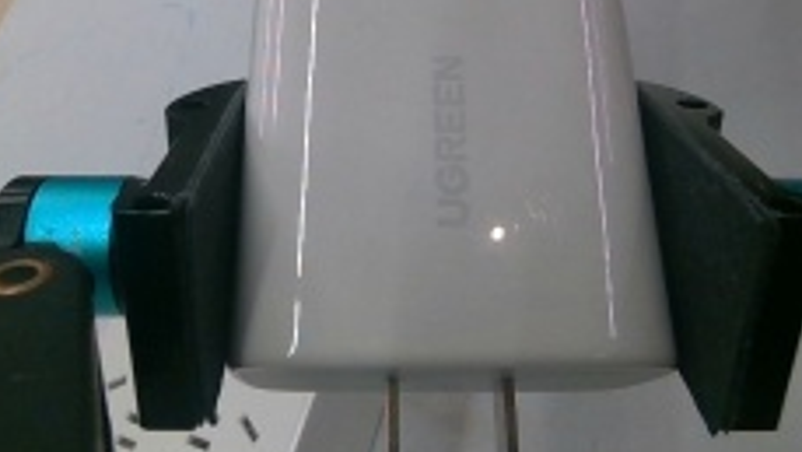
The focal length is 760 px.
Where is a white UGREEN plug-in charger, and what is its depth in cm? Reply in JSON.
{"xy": [453, 264], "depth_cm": 8.3}
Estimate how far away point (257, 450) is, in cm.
18.0
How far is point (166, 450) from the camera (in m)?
0.194
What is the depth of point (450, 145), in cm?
8.7
